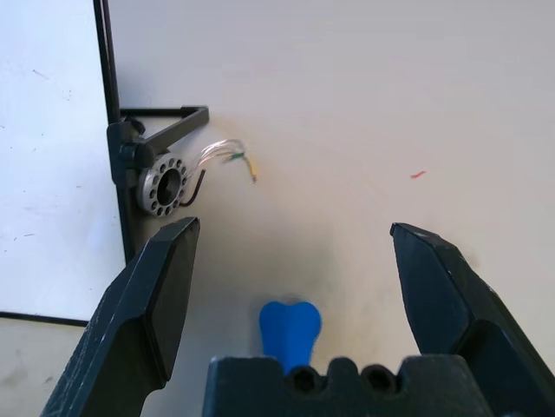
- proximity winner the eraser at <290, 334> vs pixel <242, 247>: the eraser at <290, 334>
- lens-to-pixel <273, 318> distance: 0.177 meters
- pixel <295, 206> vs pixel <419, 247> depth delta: 0.099 meters
